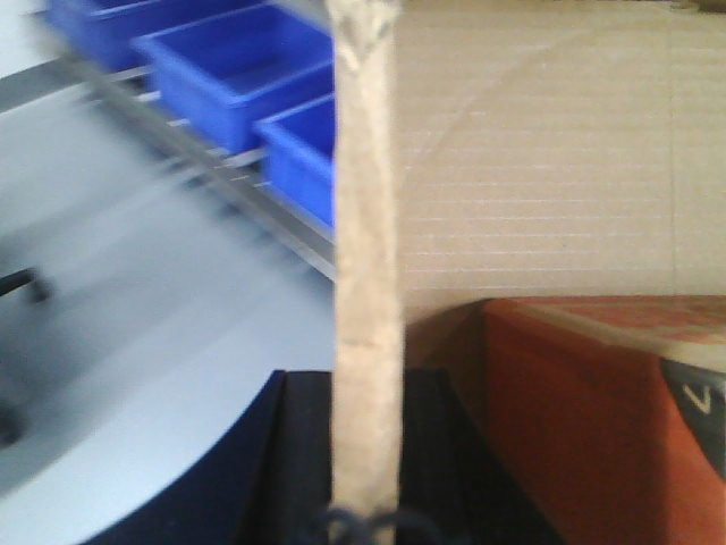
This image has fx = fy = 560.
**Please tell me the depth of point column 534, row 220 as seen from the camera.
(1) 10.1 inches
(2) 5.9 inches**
1

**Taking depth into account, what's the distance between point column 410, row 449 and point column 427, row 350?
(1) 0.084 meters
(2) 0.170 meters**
2

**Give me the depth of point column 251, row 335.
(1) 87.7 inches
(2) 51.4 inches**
2

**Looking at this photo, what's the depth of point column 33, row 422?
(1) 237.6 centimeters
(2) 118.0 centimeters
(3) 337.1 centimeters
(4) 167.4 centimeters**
2

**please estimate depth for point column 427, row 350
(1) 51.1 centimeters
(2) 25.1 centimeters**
2

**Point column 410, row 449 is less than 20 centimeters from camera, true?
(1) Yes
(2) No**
1

